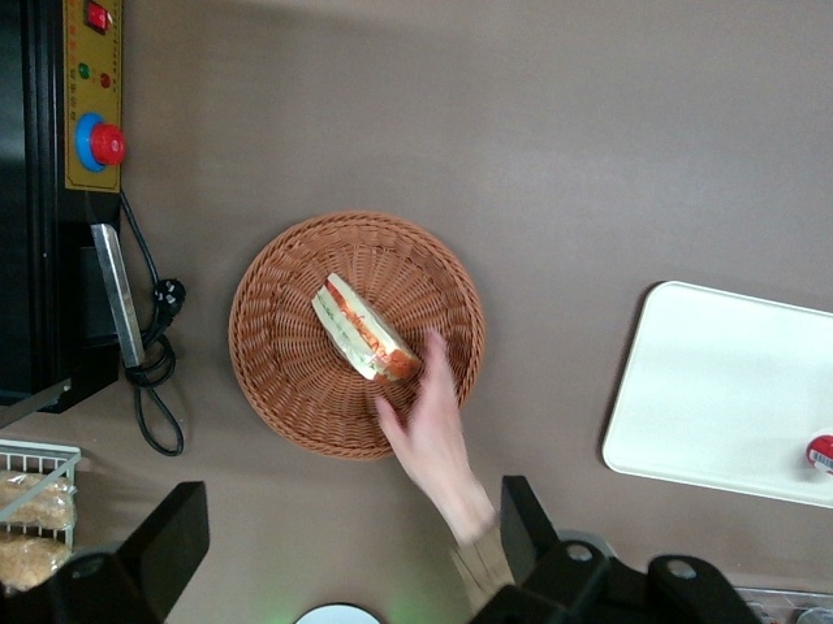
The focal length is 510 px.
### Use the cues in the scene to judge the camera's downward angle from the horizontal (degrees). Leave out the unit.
79

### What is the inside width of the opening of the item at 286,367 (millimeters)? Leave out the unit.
273

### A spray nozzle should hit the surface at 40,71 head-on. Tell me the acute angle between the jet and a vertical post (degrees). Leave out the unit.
27

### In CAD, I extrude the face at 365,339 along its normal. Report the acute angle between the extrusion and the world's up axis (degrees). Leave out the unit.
48

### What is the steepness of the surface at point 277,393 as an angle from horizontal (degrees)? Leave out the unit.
57

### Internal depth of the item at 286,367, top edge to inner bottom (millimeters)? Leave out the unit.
45

